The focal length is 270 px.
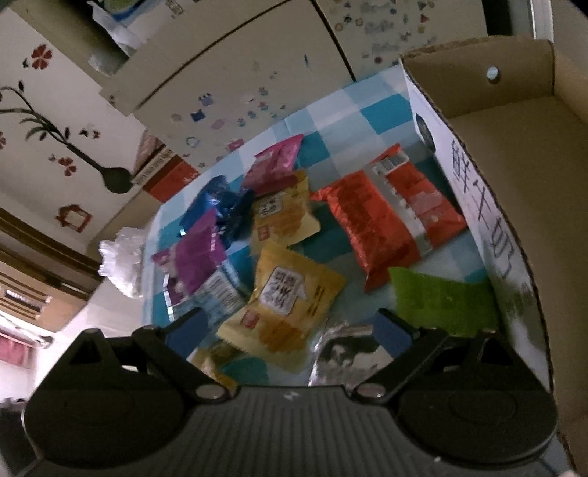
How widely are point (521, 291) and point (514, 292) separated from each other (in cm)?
1.1

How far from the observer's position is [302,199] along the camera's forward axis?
24.6 cm

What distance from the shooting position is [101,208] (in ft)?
3.031

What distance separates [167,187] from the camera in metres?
0.586

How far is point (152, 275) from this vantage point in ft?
1.147

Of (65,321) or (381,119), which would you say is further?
(65,321)

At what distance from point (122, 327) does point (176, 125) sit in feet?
2.743

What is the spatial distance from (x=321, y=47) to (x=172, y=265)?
299 mm

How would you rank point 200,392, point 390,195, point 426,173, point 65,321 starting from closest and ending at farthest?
point 200,392 < point 390,195 < point 426,173 < point 65,321

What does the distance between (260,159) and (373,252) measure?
7.58 inches

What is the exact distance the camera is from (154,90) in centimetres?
26.4

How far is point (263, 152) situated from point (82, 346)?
11.82 inches

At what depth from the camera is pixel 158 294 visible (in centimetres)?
32.4

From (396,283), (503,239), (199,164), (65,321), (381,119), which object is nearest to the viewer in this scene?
(503,239)

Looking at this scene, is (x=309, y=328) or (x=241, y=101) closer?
(x=309, y=328)

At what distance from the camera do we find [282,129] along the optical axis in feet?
1.090

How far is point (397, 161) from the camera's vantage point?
0.195 meters

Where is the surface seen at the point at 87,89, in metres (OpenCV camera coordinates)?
(-0.616, -0.477, 0.549)

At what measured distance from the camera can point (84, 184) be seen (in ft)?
2.655

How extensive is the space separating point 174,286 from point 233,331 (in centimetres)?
8.3

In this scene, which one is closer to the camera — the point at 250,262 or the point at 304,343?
the point at 304,343

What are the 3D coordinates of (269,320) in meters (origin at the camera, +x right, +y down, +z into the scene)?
(-0.015, 0.052, 0.187)

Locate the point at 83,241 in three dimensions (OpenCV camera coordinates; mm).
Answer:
(-984, -26, 1024)
